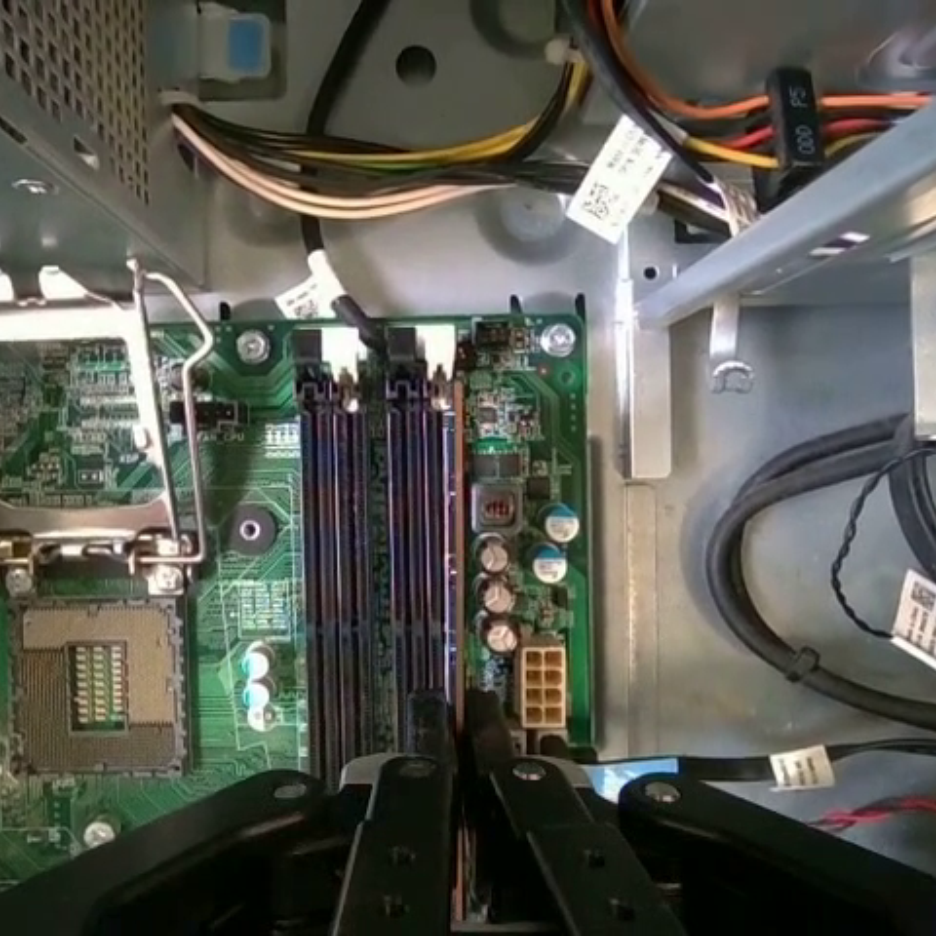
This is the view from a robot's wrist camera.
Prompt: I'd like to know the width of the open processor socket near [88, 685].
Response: 1.6 inches

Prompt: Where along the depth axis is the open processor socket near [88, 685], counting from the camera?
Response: 7.3 inches

